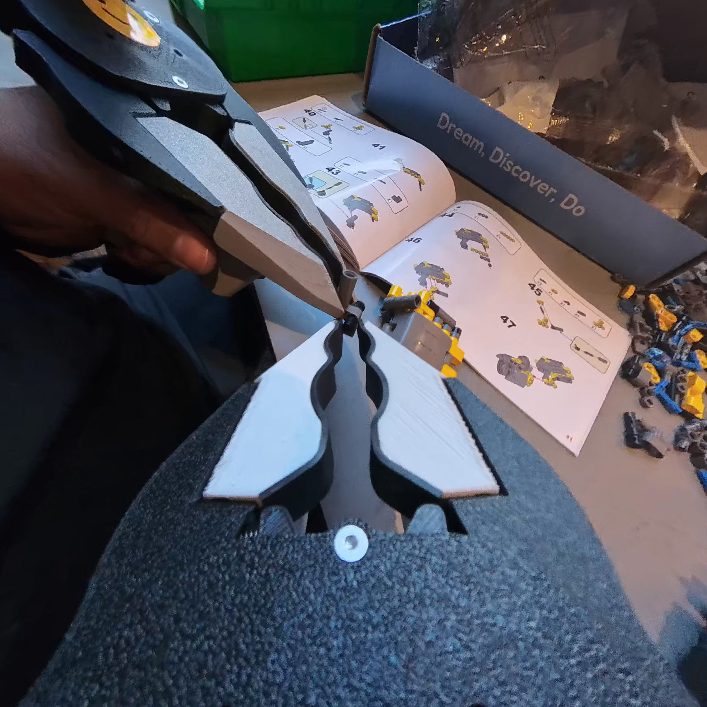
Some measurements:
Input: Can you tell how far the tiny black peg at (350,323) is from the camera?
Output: about 14.7 centimeters
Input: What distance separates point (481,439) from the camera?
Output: about 7.6 centimeters
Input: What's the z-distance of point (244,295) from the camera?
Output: about 20.9 centimeters
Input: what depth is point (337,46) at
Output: about 30.6 centimeters
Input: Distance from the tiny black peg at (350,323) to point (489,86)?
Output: about 28.5 centimeters
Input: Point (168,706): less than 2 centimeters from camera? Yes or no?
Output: no
